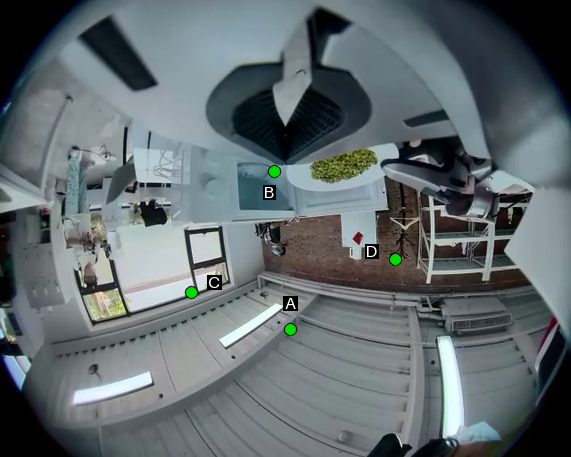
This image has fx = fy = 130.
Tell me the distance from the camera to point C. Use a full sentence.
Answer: The depth of point C is 2.37m.
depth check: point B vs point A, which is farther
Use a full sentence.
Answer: In terms of distance to the camera, between point B and point A the larger belongs to point A.
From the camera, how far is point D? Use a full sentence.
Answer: The distance from the camera to point D comes out to 2.04m.
